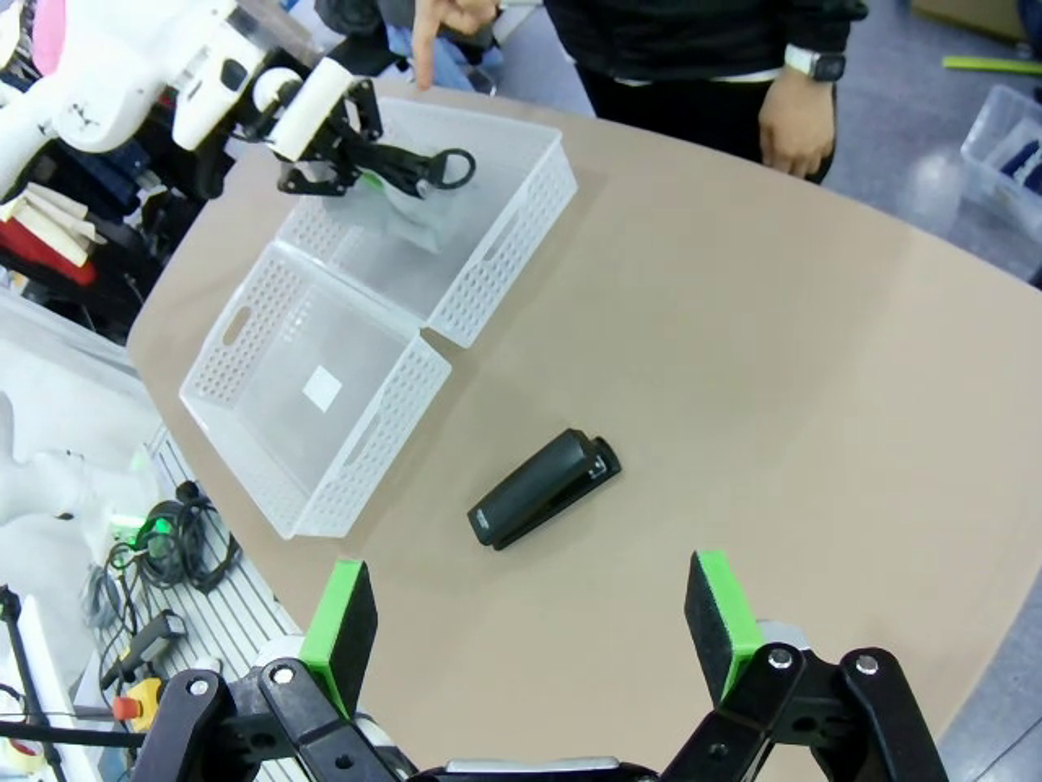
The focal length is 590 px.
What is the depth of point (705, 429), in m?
0.424
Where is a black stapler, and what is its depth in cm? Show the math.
Pixel: (573, 465)
Endpoints: (474, 530), (606, 442)
Apparent size = √((606 − 474)² + (530 − 442)²) = 159 px
Actual size ≈ 11.9 cm
Distance = focal length × actual size ÷ apparent size = 590 × 11.9 ÷ 159 = 44.2 cm
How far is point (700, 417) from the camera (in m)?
0.429
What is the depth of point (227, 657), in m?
0.741
